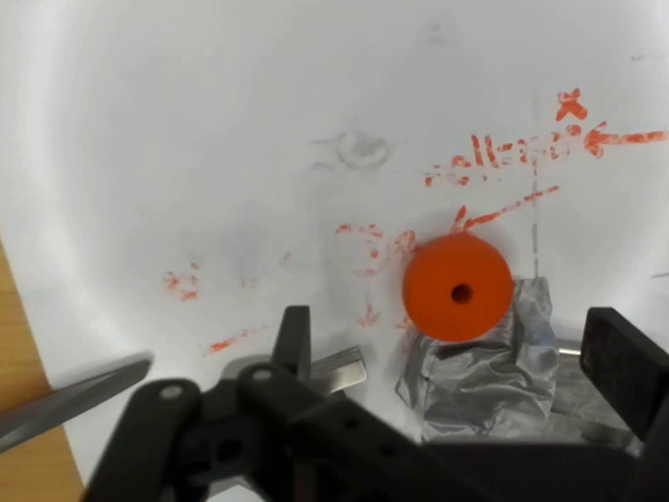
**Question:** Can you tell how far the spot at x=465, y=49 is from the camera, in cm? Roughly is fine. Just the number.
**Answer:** 16

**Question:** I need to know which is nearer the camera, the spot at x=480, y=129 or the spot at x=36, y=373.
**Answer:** spot at x=480, y=129

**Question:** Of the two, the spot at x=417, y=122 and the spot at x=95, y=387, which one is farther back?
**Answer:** spot at x=95, y=387

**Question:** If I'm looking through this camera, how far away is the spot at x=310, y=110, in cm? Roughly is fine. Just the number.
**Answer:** 16

